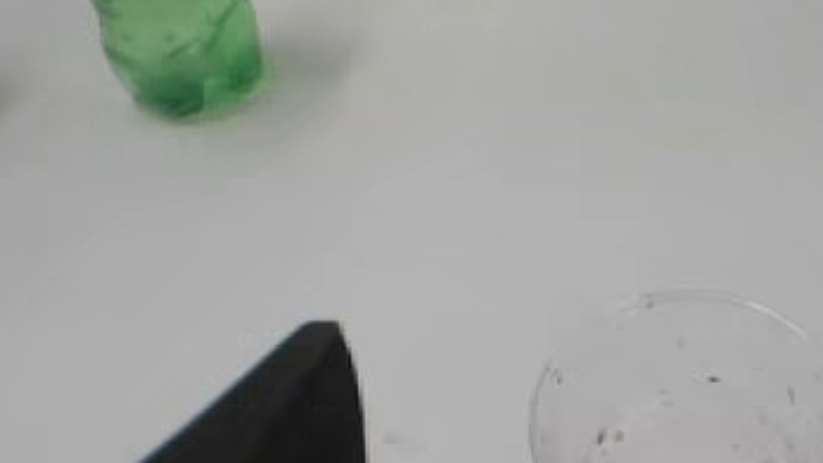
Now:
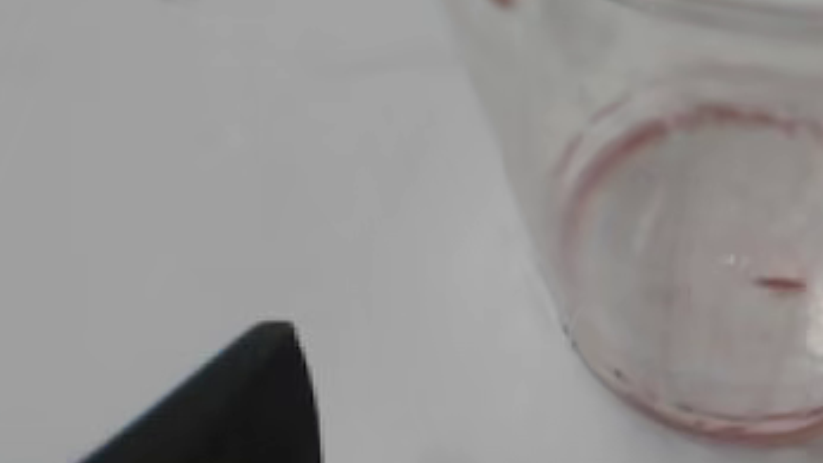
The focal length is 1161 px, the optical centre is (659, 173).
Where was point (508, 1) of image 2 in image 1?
out of view
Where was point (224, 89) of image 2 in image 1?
out of view
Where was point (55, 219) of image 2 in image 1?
out of view
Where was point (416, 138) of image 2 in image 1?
out of view
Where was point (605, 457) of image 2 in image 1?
out of view
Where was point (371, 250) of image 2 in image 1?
out of view
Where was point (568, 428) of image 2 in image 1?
out of view
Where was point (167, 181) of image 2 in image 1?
out of view
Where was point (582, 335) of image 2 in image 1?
out of view
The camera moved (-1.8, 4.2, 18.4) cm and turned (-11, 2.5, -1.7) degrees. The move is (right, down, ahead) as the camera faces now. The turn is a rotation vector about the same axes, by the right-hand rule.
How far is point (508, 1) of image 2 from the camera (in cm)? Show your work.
In image 1: out of view, so can't triangulate
Estimated depth ~ 8.0 cm
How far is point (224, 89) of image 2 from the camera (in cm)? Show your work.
In image 1: out of view, so can't triangulate
Estimated depth ~ 17.8 cm
